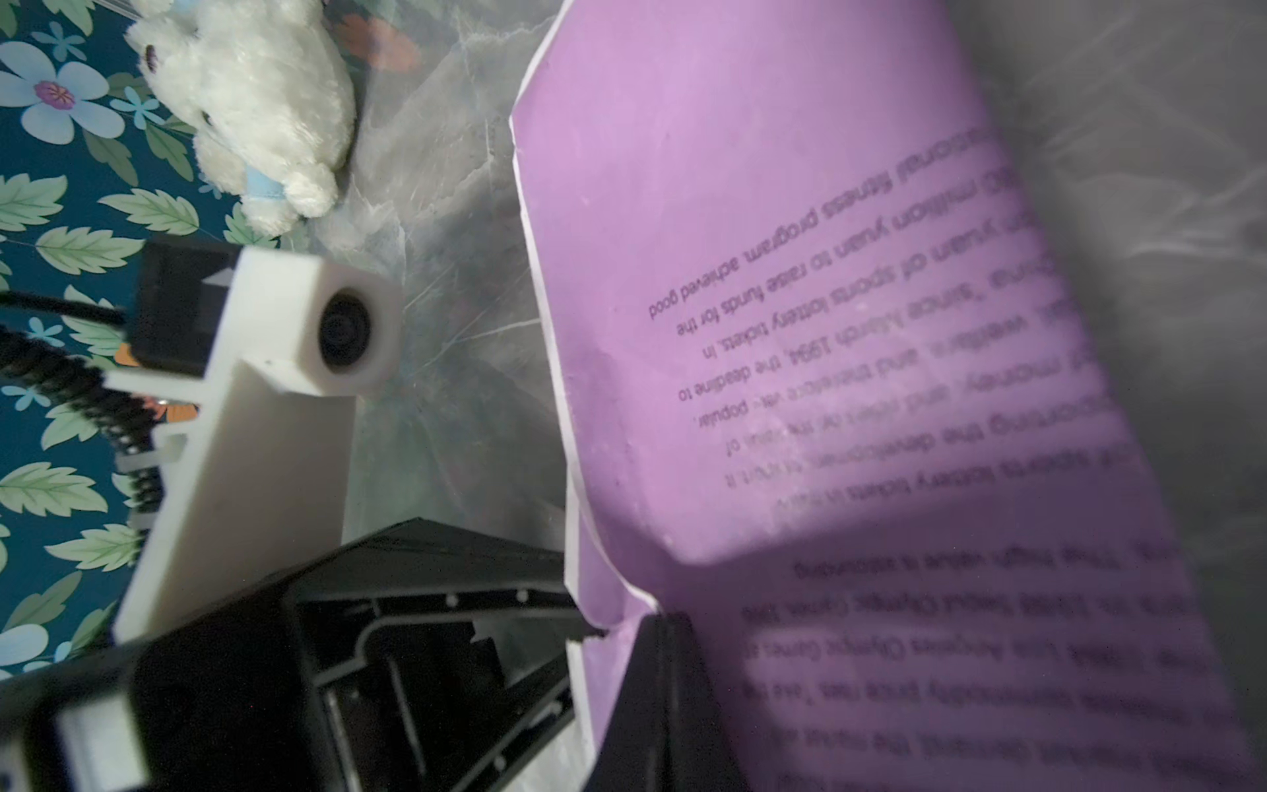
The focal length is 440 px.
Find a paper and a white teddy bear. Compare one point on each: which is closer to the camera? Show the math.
Paper: at (864, 476), depth ≈ 7.8 cm
White teddy bear: at (244, 67), depth ≈ 28.5 cm
Comparison: 7.8 < 28.5
Answer: paper
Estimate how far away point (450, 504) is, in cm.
19.8
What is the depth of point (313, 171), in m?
0.329
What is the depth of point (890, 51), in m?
0.074
